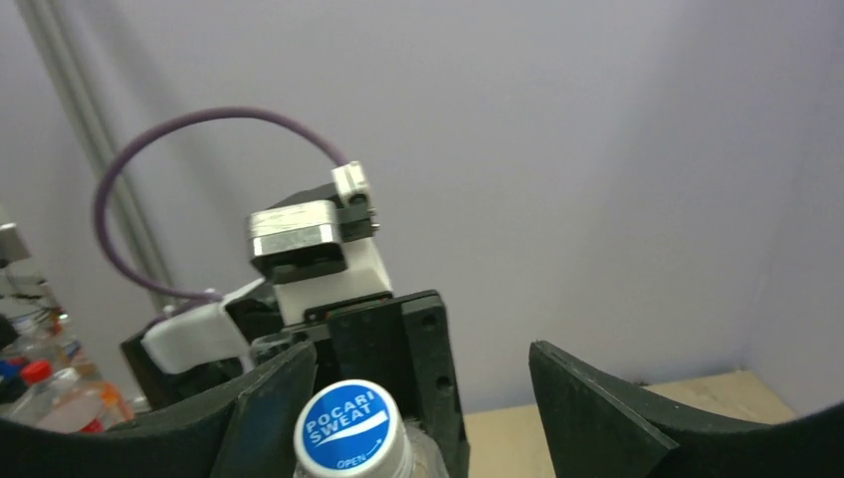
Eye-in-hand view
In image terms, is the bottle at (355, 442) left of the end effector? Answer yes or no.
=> Yes
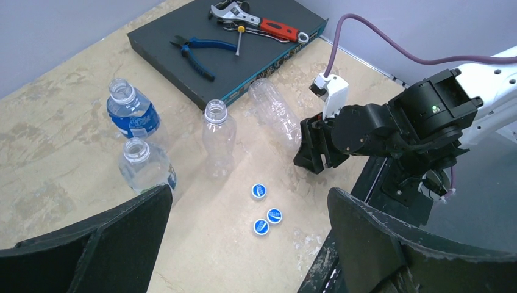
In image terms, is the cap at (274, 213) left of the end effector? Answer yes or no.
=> No
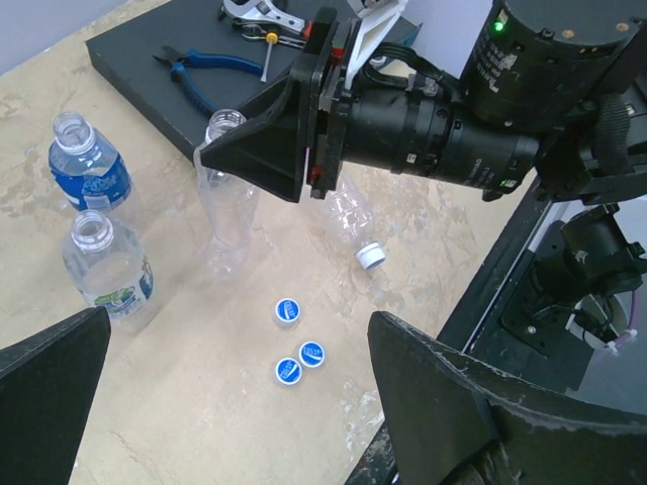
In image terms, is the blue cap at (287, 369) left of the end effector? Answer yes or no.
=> No
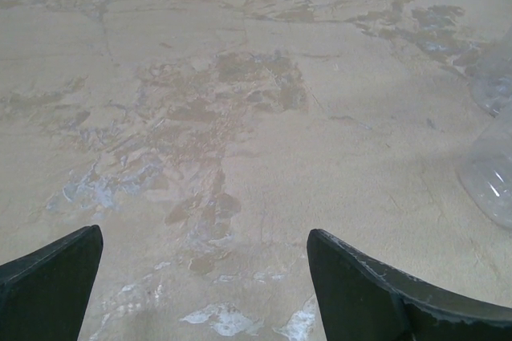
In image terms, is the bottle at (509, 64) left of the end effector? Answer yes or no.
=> No
